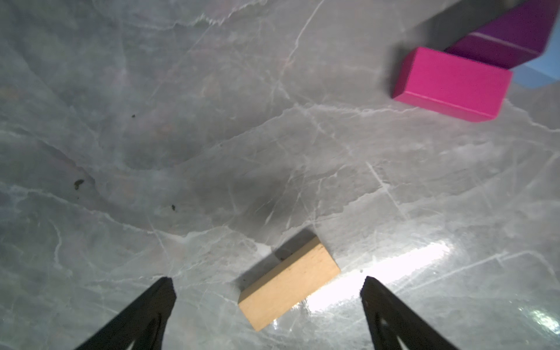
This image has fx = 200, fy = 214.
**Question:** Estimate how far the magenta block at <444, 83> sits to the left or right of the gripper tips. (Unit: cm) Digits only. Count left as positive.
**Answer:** -11.1

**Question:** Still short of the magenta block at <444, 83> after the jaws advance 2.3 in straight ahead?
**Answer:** yes

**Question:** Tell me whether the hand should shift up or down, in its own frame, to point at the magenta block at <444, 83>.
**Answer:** up

